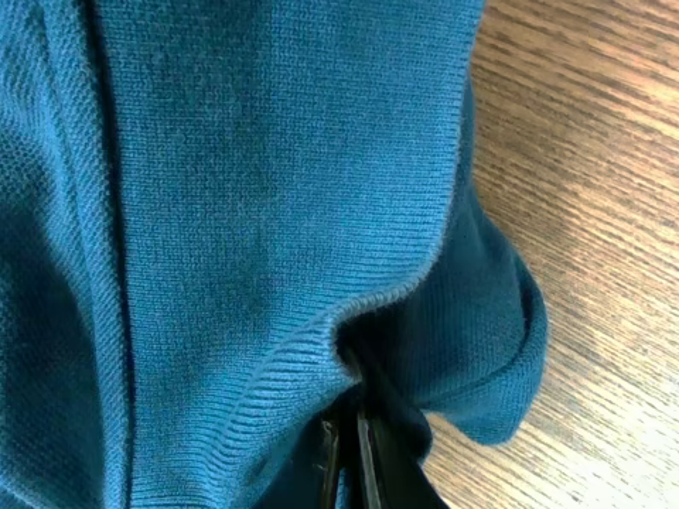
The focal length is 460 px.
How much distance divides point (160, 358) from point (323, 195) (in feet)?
0.159

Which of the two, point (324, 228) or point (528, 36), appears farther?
point (528, 36)

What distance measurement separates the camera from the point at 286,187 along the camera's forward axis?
92 mm

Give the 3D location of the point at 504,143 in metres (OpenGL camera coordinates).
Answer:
(0.044, 0.030, -0.121)

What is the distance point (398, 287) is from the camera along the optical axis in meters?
0.092

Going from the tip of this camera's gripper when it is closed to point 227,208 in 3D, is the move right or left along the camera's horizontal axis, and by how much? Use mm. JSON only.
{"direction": "left", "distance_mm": 26}

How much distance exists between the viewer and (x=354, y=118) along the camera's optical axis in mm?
91

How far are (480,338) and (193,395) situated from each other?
0.065 m

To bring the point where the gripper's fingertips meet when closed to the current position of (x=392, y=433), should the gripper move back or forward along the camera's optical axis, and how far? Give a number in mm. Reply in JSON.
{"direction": "back", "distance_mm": 20}

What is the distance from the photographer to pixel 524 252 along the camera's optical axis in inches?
4.83

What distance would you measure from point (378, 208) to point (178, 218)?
0.039 metres

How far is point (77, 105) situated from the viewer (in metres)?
0.082

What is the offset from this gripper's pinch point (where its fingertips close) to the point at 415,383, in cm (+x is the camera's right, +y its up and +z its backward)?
(1.4, 0.5, -1.0)

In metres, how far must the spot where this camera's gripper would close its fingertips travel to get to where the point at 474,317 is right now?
0.035

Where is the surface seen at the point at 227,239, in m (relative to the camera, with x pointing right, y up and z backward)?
(-0.022, 0.003, -0.093)

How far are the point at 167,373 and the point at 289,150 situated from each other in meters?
0.054

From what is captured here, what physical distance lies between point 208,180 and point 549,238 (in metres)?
0.087

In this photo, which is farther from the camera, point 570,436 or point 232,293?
point 570,436

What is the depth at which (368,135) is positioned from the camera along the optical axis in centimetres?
9.2

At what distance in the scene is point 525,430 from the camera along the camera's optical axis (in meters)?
0.128

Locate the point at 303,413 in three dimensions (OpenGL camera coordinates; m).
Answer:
(-0.007, -0.030, -0.088)

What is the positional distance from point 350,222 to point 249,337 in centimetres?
3.2

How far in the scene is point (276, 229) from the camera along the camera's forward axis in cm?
9.4

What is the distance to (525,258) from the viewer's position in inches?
4.83
